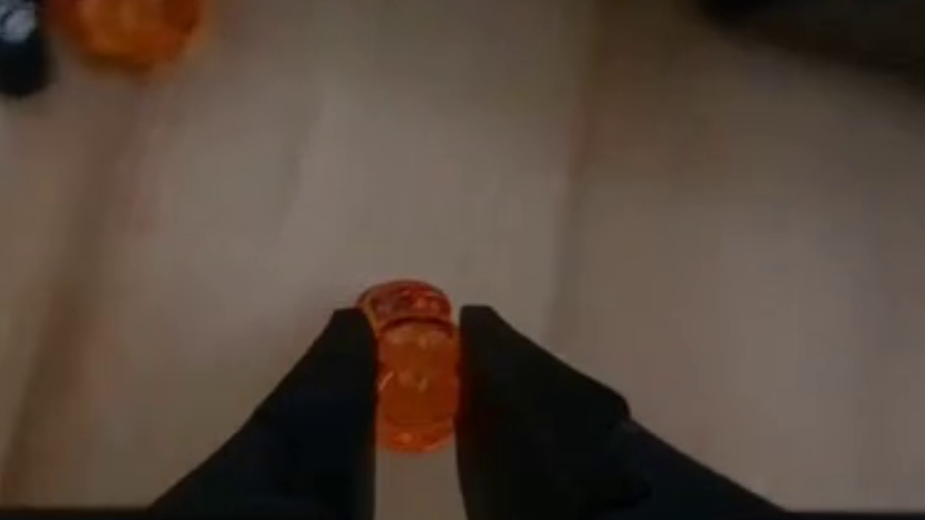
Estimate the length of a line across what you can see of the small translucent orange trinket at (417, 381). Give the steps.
Real size ≈ 2.4 cm
Opposite edges: (401, 279), (429, 451)
Apparent size = √((429 − 401)² + (451 − 279)²) = 174 px
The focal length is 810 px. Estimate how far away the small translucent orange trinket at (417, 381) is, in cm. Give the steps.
Distance = focal length × real size / apparent size = 810 × 2.4 / 174 = 11.2 cm
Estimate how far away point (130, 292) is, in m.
0.122
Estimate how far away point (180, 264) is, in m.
0.124
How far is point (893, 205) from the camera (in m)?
0.163
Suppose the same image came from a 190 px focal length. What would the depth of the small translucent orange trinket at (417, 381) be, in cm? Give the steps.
Distance = focal length × real size / apparent size = 190 × 2.4 / 174 = 2.6 cm
